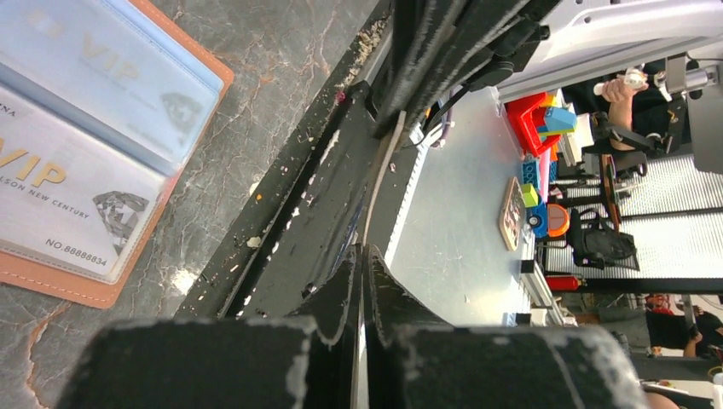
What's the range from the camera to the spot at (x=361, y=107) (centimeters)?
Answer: 36.7 centimeters
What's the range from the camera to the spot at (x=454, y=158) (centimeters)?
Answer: 52.7 centimeters
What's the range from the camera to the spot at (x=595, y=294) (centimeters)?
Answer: 349.8 centimeters
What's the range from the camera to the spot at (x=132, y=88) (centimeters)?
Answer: 18.9 centimeters
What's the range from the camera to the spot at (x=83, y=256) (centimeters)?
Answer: 17.1 centimeters
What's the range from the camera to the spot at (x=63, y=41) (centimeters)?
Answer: 16.8 centimeters
